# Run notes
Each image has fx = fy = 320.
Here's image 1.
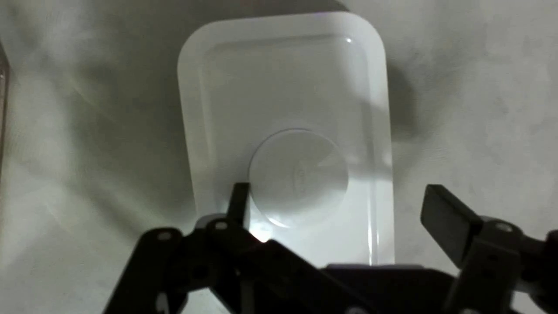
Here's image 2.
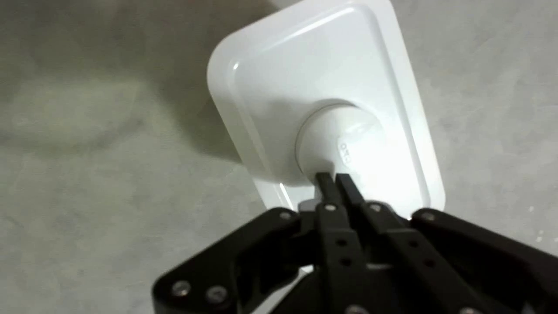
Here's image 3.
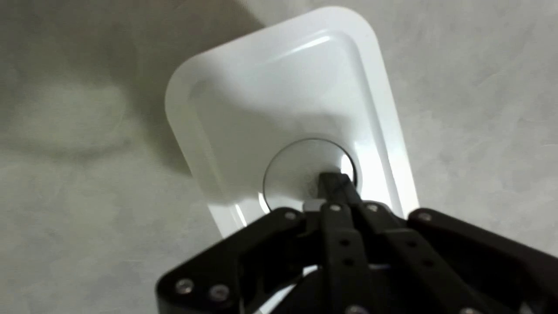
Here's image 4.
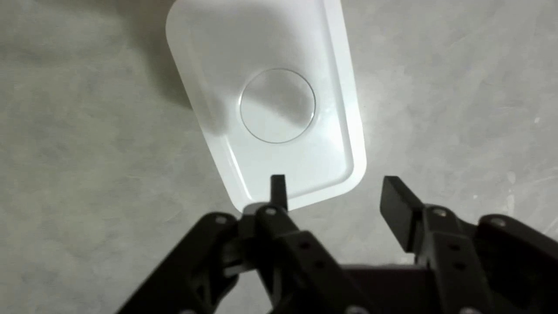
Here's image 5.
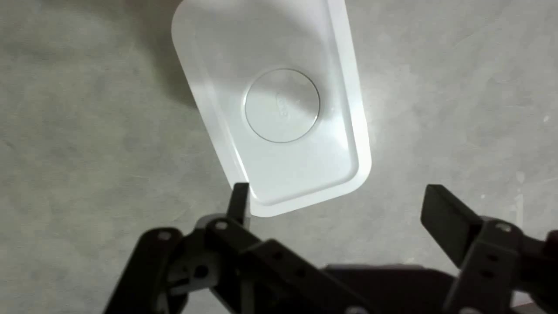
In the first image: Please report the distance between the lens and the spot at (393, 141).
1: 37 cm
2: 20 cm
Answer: 2
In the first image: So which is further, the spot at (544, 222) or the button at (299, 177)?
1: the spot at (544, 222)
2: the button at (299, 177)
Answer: 1
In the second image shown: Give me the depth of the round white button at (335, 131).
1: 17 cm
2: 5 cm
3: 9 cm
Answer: 1
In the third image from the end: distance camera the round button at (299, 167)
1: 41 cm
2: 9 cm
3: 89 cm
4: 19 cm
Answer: 4
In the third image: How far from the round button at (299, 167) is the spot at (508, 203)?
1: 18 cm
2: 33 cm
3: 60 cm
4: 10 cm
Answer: 2
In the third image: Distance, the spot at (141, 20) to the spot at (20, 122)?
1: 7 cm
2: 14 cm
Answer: 2
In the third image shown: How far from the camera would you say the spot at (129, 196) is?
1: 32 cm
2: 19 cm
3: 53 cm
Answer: 1
